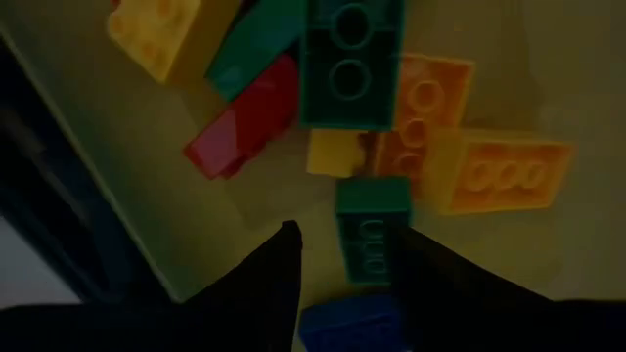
Suppose someone at the camera is told the yellow brick at (494, 171) is rightward of the green block at (268, 28). Were they told the truth? yes
A person stands in front of the camera, facing it. Which of their hands, left or right, is farther from the yellow brick at (494, 171)? right
Printing this photo line by line beginning at the top, would the yellow brick at (494, 171) start printing later than the green block at (268, 28)? yes
